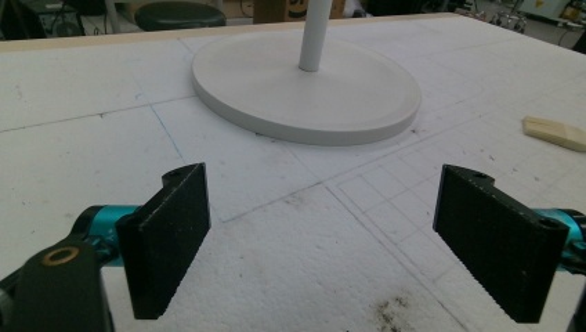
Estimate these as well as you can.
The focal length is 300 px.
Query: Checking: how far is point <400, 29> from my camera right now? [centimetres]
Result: 47.3 cm.
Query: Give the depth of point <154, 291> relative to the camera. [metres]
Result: 0.066 m.
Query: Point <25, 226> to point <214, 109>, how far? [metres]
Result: Roughly 0.129 m in a straight line.
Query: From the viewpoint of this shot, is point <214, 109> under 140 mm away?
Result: No.
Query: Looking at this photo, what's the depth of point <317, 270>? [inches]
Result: 5.4 in, roughly.
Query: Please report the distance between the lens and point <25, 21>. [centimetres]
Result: Maybe 111.4 cm.
